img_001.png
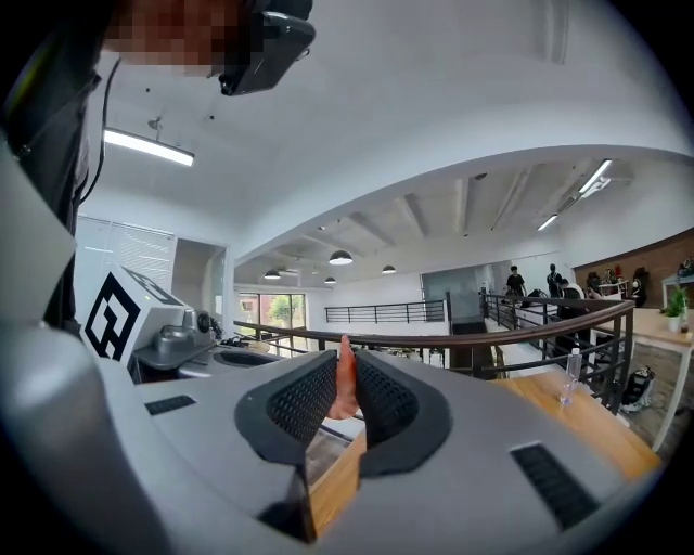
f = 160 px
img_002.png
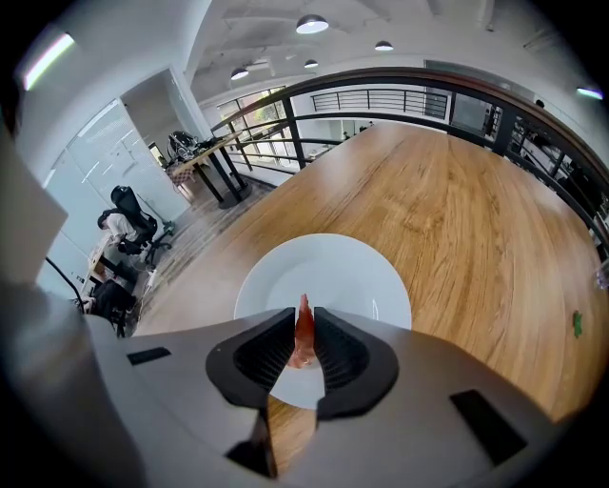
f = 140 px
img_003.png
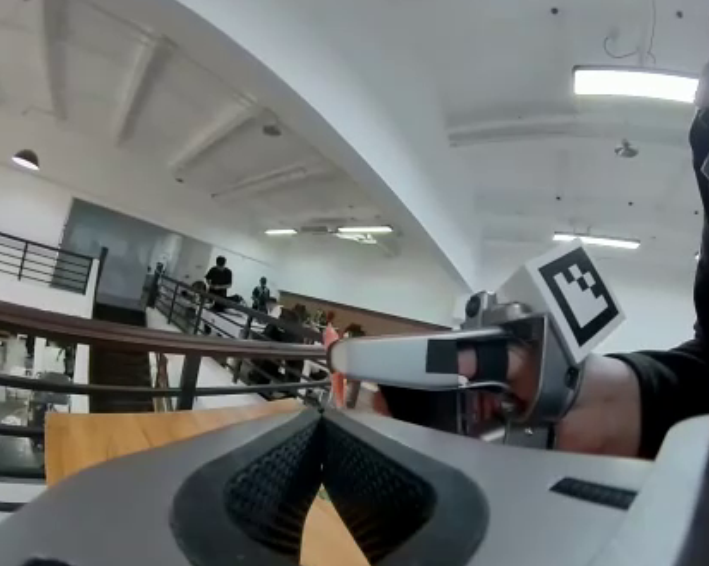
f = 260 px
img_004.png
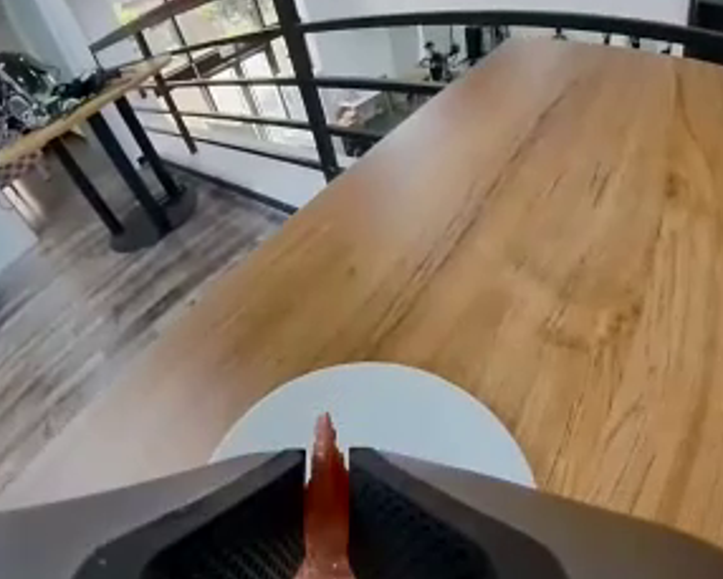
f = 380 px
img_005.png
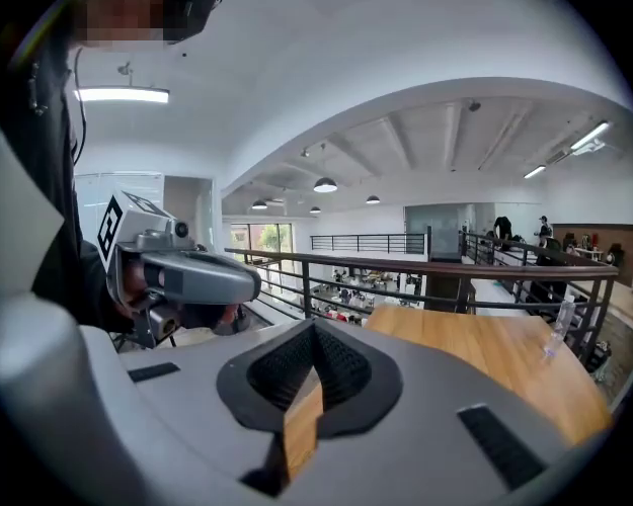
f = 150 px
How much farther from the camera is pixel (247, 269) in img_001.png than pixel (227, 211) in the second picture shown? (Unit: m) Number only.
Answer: 3.31
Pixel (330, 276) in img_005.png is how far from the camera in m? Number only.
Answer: 8.31
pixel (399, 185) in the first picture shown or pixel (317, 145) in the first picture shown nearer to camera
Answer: pixel (399, 185) in the first picture shown
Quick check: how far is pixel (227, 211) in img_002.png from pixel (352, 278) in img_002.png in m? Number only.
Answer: 1.91
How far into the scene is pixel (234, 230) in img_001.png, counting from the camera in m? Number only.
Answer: 2.53
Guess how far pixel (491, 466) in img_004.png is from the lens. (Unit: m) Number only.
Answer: 0.15
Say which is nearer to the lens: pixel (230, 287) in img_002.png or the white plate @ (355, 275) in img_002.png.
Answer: white plate @ (355, 275) in img_002.png
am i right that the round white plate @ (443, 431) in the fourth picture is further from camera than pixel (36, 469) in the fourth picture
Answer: nope
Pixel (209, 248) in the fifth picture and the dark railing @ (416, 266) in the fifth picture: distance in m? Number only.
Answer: 3.25
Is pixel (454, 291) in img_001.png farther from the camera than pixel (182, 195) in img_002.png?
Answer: yep
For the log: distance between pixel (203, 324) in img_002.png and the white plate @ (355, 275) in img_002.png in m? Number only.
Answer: 0.18
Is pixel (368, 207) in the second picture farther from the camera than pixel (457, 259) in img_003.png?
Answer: nope
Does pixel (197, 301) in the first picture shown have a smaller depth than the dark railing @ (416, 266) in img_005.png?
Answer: nope
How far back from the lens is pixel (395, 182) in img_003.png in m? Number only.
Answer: 1.71
